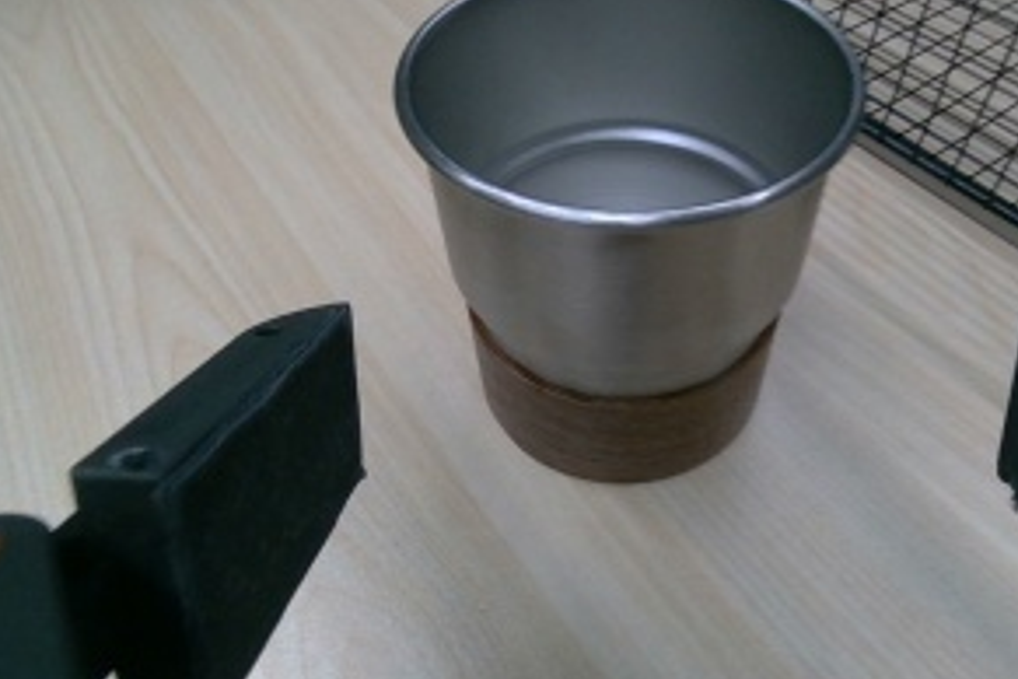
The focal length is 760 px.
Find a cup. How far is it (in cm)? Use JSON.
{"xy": [627, 89], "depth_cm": 17.6}
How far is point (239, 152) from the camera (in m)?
0.246
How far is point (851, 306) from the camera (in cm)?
20.3
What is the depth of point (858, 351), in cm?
19.3
